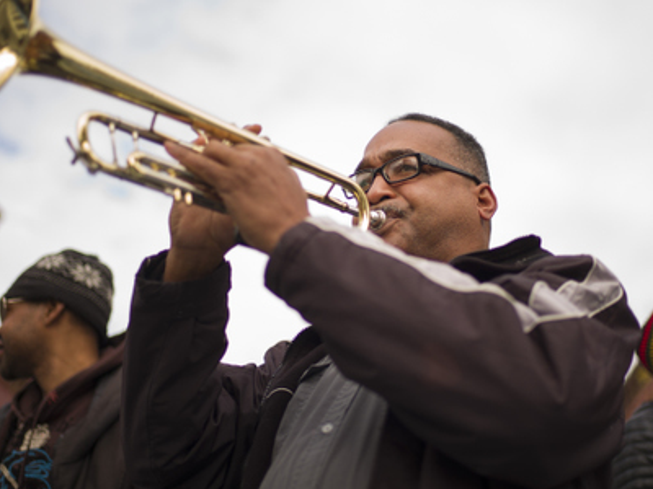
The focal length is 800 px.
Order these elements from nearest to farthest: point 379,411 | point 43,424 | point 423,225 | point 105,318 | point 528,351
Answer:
point 528,351 → point 379,411 → point 423,225 → point 43,424 → point 105,318

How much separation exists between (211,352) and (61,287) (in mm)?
2544

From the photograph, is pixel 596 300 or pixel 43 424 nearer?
pixel 596 300

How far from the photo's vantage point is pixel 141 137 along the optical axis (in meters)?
2.39

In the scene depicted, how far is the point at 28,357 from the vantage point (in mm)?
4606

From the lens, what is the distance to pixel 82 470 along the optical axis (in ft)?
12.1

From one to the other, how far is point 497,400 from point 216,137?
44.6 inches

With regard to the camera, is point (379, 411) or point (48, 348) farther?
point (48, 348)

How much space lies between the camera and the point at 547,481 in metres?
1.81

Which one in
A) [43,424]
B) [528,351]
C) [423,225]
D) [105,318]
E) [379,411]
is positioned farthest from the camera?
[105,318]

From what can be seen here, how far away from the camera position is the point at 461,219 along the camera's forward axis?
2966 mm

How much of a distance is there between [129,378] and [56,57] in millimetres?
952

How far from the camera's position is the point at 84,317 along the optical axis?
4.69 meters

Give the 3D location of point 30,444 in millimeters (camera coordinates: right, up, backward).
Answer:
(-1430, -964, -3941)

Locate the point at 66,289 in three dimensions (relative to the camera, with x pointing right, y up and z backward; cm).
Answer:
(-150, -26, -466)

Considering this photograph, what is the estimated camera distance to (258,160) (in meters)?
2.03

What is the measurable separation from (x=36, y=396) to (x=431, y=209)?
105 inches

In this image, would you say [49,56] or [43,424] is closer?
[49,56]

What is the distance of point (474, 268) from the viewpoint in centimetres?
220

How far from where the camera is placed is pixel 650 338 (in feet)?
14.1

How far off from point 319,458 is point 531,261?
2.68 ft

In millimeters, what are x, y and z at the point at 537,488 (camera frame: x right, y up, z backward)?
(479, -553, -1829)

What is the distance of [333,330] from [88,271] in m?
3.43
